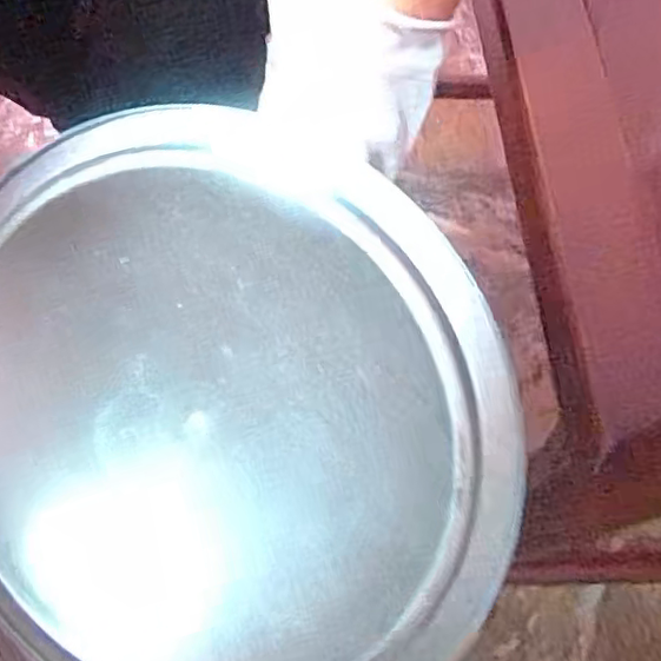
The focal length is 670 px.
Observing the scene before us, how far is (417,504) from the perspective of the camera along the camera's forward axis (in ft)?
0.87

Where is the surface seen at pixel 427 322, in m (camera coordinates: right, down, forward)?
(0.034, -0.003, 0.250)

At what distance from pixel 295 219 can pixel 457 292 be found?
6.6cm

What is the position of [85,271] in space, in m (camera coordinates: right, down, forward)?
(-0.112, -0.027, 0.294)

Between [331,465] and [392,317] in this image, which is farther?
[331,465]

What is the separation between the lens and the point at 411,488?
0.879 ft

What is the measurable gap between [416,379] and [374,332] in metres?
0.02

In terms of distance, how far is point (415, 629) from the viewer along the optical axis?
0.27 meters

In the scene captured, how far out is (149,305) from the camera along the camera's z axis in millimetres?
300

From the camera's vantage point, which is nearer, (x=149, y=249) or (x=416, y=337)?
(x=416, y=337)

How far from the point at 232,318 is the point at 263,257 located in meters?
0.04

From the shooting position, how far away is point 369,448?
0.919 feet

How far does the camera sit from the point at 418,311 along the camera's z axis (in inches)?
9.85

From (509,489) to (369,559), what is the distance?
0.06 m

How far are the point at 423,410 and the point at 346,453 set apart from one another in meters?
0.04

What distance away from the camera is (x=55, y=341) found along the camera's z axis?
0.30 m

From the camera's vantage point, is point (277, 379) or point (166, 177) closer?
point (166, 177)

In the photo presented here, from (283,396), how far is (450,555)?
0.09m

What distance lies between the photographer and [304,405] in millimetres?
293

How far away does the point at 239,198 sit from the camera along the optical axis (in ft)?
0.87

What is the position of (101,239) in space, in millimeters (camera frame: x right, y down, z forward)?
(-101, -40, 288)
